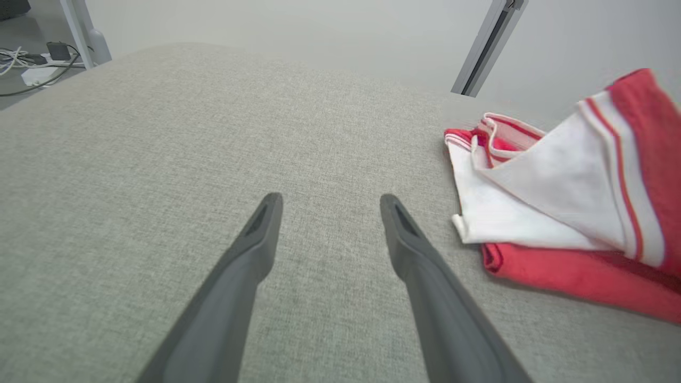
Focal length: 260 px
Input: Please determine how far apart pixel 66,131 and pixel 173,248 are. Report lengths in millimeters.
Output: 155 millimeters
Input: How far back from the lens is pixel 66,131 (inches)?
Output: 7.5 inches
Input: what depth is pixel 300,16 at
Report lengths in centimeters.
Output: 61.0 centimeters
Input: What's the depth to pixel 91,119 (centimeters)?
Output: 20.5 centimeters
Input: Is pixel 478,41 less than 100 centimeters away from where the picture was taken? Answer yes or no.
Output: yes
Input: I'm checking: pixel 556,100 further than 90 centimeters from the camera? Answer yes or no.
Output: no
